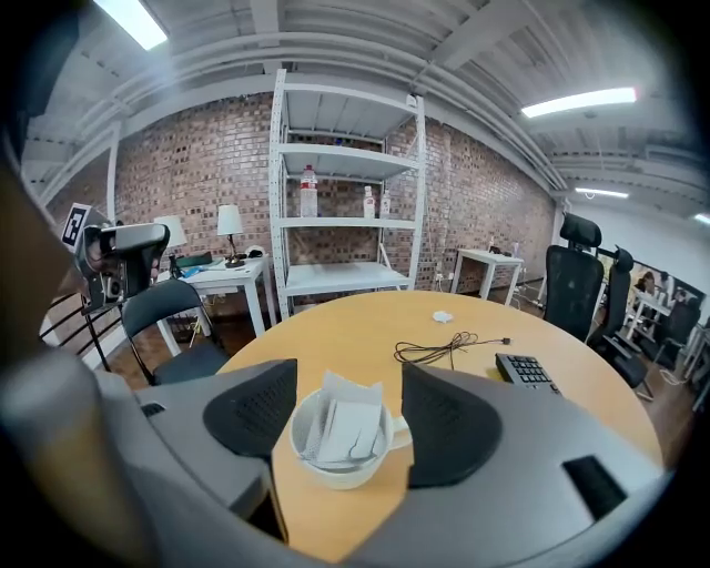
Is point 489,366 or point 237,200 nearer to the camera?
point 489,366

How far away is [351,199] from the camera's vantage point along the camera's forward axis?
148.9 centimetres

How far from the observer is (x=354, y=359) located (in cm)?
31.1

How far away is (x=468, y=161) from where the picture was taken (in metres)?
1.604

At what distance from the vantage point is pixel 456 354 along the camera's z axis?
30.8 cm

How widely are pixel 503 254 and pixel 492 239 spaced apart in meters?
0.309

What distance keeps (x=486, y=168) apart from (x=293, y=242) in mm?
2693

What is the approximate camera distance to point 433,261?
6.395ft

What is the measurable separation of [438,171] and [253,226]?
2041 millimetres

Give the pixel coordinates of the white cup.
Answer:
(340, 474)

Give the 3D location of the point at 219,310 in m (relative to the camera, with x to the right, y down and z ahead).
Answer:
(-1.533, 0.319, 1.615)

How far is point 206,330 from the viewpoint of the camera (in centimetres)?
132.5

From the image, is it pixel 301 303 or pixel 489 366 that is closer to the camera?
pixel 489 366

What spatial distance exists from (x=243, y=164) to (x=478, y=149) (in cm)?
278.3

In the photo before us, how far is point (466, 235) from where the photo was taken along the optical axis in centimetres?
195.5

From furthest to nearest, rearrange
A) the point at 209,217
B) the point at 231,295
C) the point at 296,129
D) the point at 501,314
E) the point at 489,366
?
the point at 231,295, the point at 209,217, the point at 296,129, the point at 501,314, the point at 489,366

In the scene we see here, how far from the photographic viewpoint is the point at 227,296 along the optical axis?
5.264ft

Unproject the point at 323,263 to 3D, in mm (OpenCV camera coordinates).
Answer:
(-292, -186, 1638)
